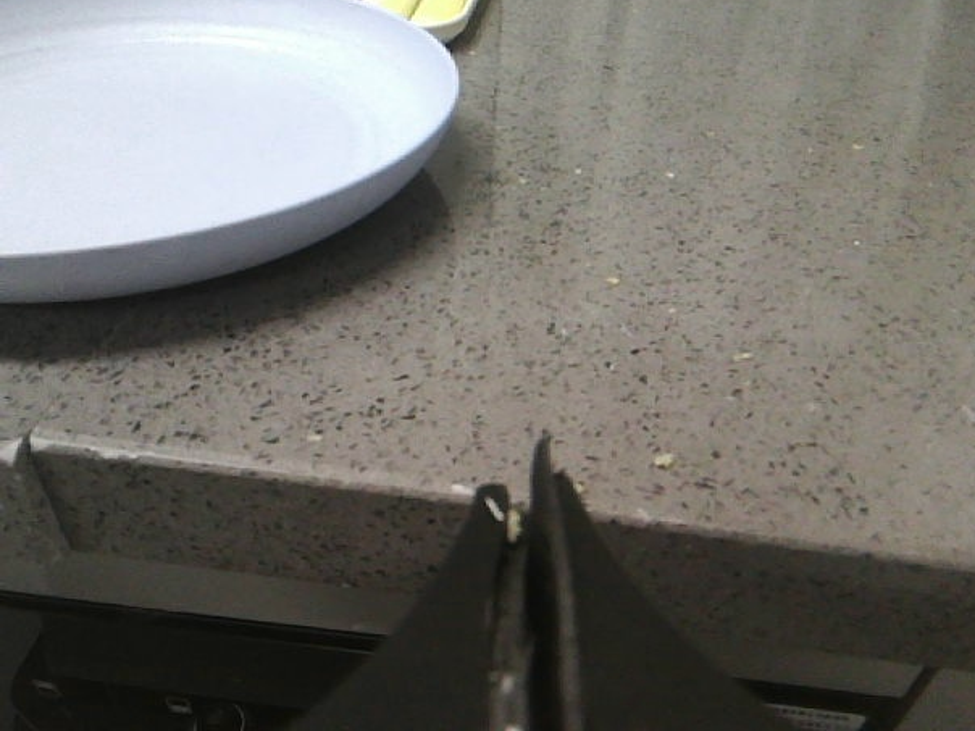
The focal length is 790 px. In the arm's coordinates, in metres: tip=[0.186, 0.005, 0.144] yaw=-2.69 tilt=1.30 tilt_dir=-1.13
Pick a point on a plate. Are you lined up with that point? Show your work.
Plate: pixel (179, 110)
Spot straight below the gripper: (523, 681)
Gap right in the image ≈ -0.128 m
Gap up in the image ≈ 0.219 m
Image right, in the arm's axes = (cos(yaw), sin(yaw)) = (cos(-2.69), sin(-2.69)) = (-0.900, -0.436)
Image up, in the arm's axes = (-sin(yaw), cos(yaw)) = (0.436, -0.900)
Move = gap right × image right + gap up × image up = -0.128 × (-0.900, -0.436) + 0.219 × (0.436, -0.900) = (0.211, -0.141) m
Target = tip + move = (0.186, 0.005) + (0.211, -0.141) = (0.397, -0.136) m
Length of the move = √(0.211² + (-0.141)²) = 0.254 m
Lined up (within 0.02 m)? 0.254 ≥ 0.02, so no
